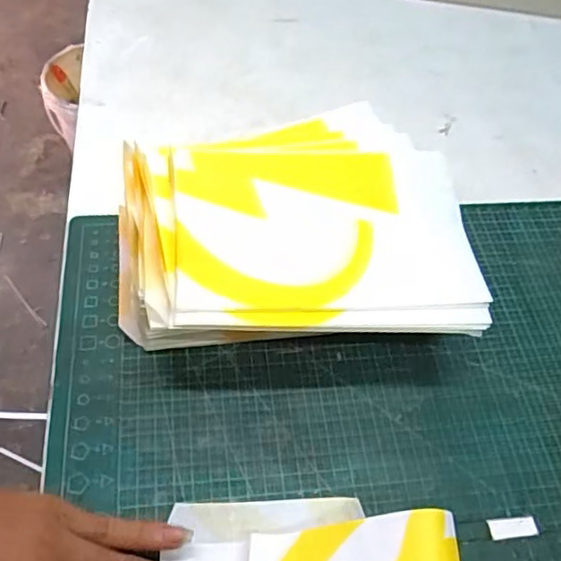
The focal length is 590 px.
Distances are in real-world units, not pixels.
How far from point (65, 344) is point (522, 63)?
1.657 ft

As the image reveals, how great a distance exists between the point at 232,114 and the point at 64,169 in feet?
3.370

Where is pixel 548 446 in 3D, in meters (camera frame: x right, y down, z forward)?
(0.164, 0.102, 0.362)

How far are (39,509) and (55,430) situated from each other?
0.199 feet

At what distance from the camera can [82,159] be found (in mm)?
507

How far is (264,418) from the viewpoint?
35.2cm

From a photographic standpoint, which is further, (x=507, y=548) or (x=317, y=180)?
(x=317, y=180)

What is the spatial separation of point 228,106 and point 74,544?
1.253 feet

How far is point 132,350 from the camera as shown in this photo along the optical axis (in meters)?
0.372

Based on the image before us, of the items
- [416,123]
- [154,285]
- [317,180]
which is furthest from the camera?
[416,123]

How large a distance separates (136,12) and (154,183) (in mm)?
290

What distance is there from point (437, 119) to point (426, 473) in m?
0.315

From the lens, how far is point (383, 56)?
22.41 inches

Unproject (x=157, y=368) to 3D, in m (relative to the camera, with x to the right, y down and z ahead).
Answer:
(-0.078, 0.055, 0.366)

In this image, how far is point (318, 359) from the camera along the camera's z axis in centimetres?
37.7

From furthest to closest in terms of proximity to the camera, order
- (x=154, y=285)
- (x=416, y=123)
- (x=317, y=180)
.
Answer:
1. (x=416, y=123)
2. (x=317, y=180)
3. (x=154, y=285)

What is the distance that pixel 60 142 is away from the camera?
144.0 cm

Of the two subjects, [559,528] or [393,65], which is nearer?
[559,528]

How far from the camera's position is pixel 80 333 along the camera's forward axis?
0.377m

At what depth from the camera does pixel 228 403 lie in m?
0.354

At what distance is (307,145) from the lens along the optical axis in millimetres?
394

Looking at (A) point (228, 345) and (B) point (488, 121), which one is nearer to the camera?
(A) point (228, 345)

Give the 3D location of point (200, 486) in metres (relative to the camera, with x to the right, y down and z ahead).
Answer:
(-0.045, 0.116, 0.326)
